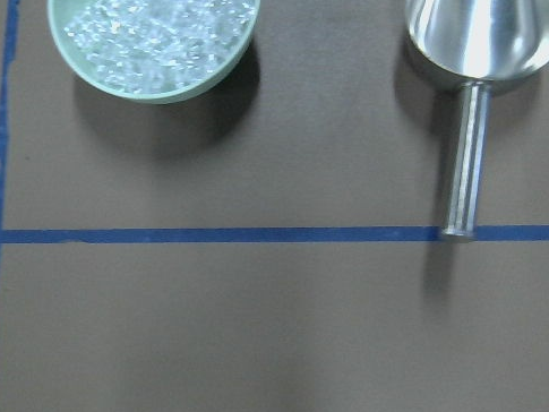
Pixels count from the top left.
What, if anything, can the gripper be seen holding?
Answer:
Nothing; no gripper is visible
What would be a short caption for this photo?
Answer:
Metal scoop and bowl of clear pieces
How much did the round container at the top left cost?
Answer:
Can't tell from the photo
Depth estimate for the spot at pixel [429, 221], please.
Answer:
Roughly 352 mm.
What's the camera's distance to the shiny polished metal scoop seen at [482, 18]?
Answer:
It's 341 mm away.
